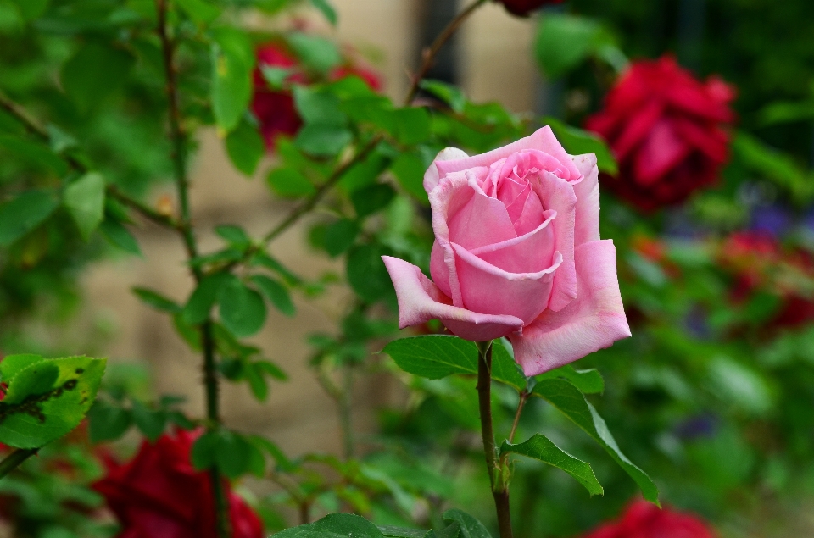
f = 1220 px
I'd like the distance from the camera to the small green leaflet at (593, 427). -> I'd say 0.357 meters.
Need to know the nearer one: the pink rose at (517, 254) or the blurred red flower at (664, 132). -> The pink rose, it seems.
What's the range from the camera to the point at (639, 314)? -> I'd say 0.885 meters.
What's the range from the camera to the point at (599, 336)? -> Looks like 0.332 meters.
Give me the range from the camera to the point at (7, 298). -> Roughly 0.786 meters.
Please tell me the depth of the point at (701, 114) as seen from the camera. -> Looks like 0.709 meters.
